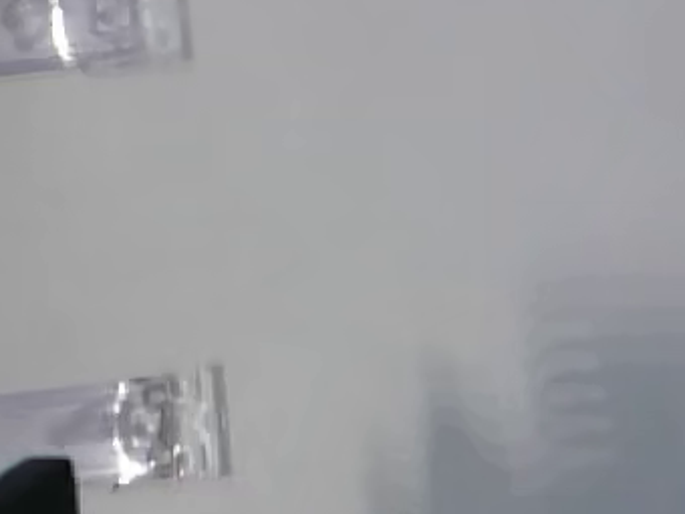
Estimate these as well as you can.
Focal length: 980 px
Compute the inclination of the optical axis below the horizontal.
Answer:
~78°
